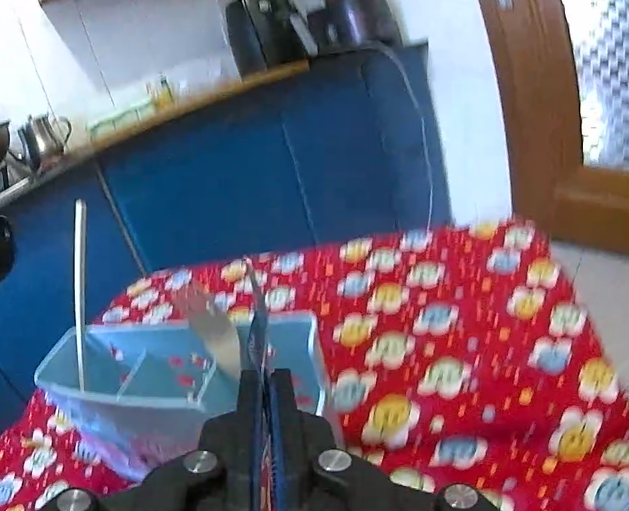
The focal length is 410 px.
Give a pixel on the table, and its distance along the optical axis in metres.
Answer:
(460, 348), 0.309 metres

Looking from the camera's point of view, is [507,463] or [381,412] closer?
[507,463]

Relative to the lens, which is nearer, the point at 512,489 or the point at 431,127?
the point at 512,489

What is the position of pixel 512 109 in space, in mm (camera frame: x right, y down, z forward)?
(705, -510, 1255)

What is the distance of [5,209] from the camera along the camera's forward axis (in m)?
0.588

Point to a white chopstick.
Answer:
[79, 295]

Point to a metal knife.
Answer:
(258,317)

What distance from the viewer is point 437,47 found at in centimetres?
134.5

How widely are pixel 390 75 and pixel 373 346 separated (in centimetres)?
118.1

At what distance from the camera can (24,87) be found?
0.925 metres

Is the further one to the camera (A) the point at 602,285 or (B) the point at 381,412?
(A) the point at 602,285

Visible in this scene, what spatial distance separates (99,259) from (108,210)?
102mm

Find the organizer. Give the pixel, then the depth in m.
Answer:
(153,387), 0.252 m

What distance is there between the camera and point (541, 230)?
1.399 metres

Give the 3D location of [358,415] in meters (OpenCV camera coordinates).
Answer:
(0.034, 0.114, 0.279)

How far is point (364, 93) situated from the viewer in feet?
3.945

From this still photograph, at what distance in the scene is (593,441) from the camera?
210 millimetres

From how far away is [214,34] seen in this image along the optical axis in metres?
1.327

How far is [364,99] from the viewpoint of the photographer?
47.36 inches

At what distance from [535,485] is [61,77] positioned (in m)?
1.394

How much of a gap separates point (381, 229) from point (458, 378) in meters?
1.111

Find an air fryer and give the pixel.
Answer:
(260, 28)
